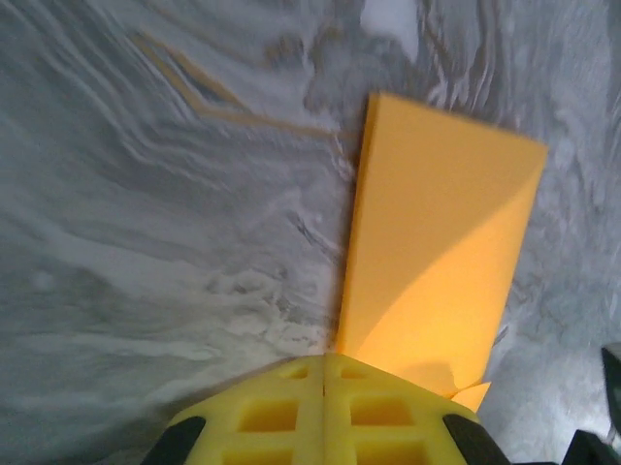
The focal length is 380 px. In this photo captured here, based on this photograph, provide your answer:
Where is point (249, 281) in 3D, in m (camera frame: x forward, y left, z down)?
(0.080, 0.014, 0.010)

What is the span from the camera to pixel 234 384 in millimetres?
84

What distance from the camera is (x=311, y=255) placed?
9.0cm

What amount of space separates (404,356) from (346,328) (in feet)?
0.10

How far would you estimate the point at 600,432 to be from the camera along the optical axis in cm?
45.0

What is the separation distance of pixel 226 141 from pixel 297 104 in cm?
1.8

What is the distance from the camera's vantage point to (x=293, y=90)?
76mm

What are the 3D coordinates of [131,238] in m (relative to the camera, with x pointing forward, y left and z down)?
(0.063, 0.031, 0.001)

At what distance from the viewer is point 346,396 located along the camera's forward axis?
0.07 m

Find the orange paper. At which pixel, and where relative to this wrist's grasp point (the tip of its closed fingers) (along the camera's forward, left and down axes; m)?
[437, 252], offset (0.020, -0.035, -0.029)

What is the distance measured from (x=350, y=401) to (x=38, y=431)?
0.170 ft

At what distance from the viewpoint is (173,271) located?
2.71 inches

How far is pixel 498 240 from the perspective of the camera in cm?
13.4

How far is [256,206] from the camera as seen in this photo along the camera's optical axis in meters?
0.08

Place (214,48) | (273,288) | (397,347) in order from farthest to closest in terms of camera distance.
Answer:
(397,347)
(273,288)
(214,48)

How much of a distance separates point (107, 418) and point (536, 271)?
0.19m

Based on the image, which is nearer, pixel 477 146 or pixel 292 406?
pixel 292 406

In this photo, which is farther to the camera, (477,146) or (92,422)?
(477,146)
